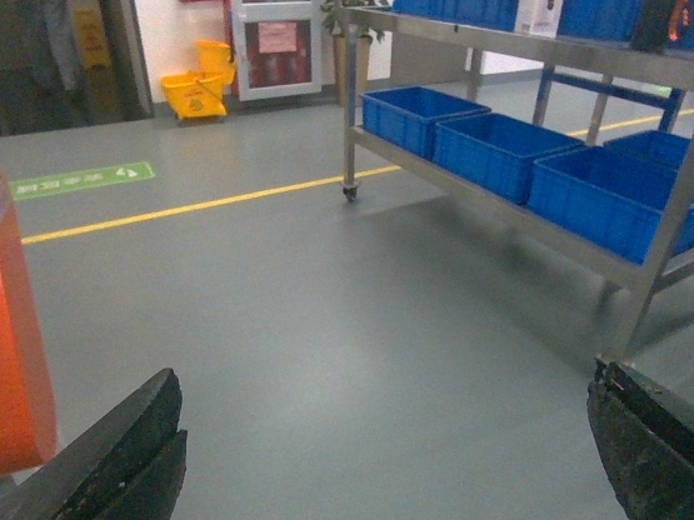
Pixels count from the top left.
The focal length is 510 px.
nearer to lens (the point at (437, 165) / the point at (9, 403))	The point at (9, 403).
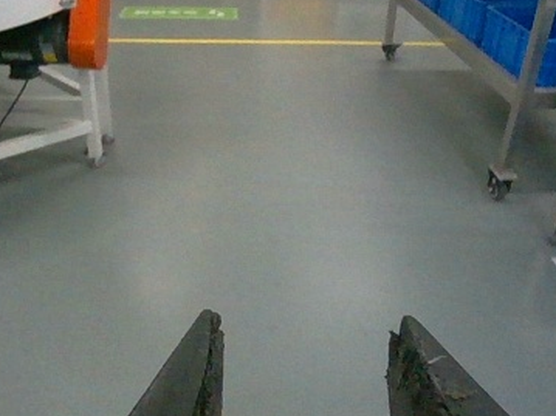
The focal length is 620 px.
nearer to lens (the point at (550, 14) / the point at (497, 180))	The point at (550, 14).
